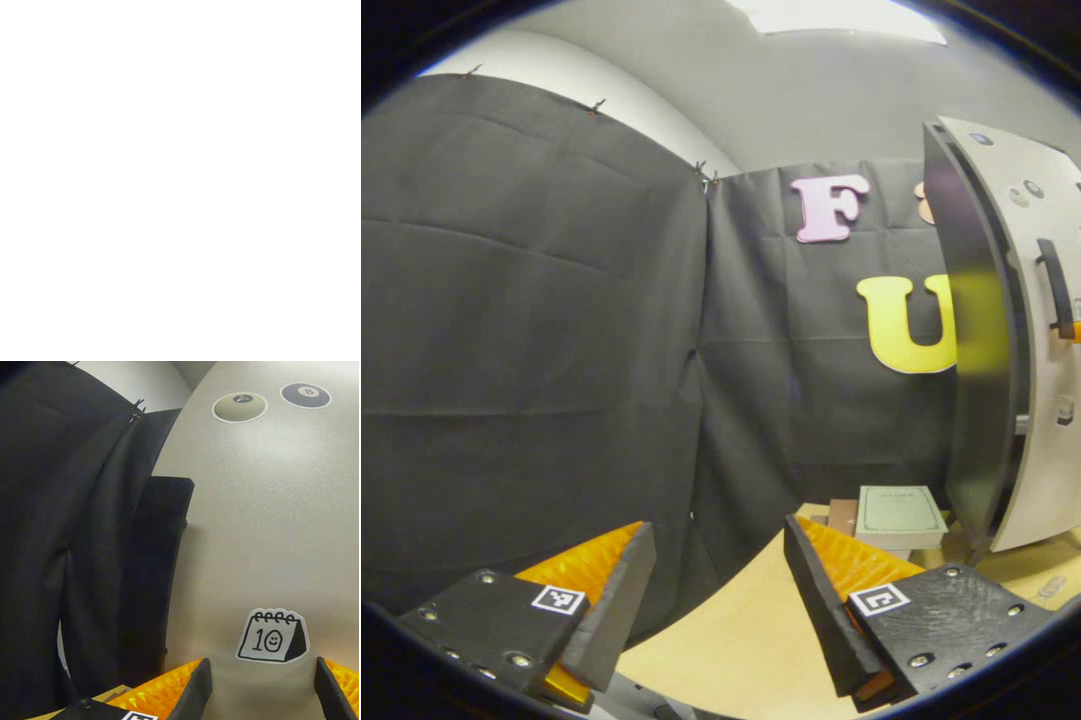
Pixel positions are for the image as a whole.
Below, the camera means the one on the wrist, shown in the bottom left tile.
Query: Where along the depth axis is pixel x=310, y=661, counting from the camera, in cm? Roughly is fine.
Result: approximately 11 cm
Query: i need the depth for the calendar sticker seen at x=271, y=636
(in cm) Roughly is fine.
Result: approximately 13 cm
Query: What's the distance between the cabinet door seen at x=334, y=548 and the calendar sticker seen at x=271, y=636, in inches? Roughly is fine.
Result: approximately 3 in
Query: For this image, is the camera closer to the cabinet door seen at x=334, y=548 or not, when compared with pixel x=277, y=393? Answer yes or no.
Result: yes
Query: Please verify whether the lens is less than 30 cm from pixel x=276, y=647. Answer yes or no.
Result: yes
